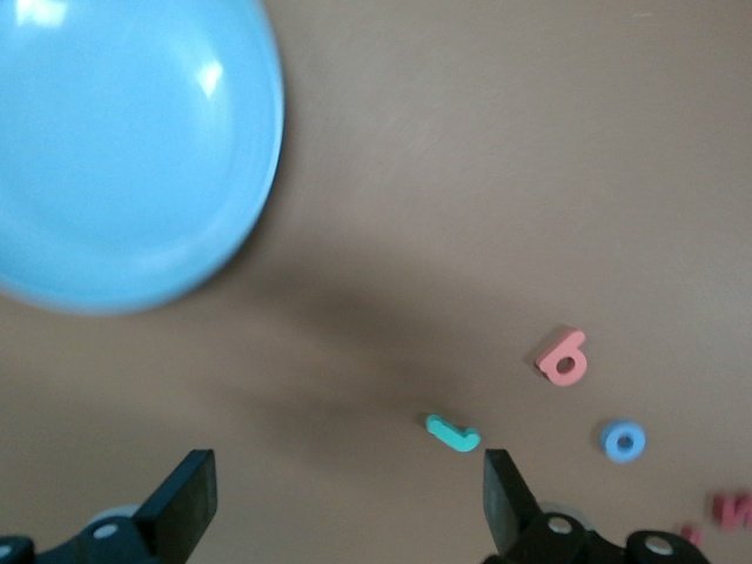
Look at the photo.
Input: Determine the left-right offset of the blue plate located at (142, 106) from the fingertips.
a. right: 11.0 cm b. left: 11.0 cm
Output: b
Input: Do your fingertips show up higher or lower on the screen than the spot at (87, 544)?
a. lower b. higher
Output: b
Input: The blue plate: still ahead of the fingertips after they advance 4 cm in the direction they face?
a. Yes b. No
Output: a
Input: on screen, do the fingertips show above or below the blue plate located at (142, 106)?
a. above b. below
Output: b
